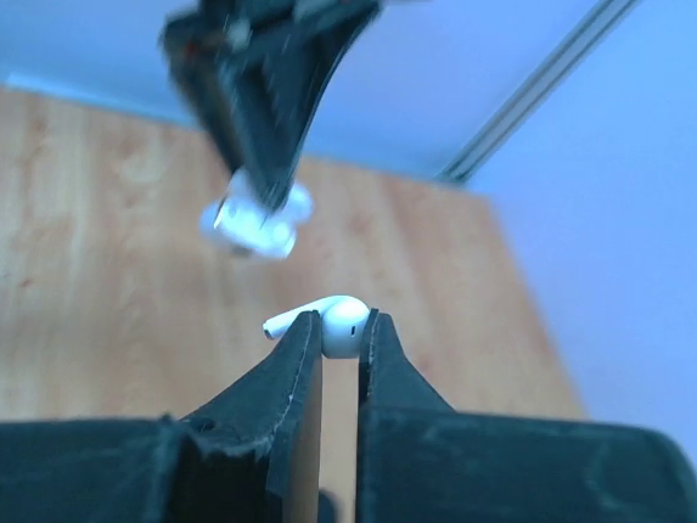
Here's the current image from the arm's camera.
the spot at pixel (409, 206) depth estimate = 72.5 centimetres.
the spot at pixel (45, 60) depth estimate = 56.9 centimetres.
the spot at pixel (616, 285) depth estimate = 64.3 centimetres.
the spot at pixel (438, 212) depth estimate = 75.2 centimetres.
the spot at pixel (567, 150) depth estimate = 72.1 centimetres.
the spot at pixel (532, 369) depth estimate = 65.8 centimetres.
range the spot at pixel (438, 212) to the spot at pixel (45, 60) = 51.6 centimetres.
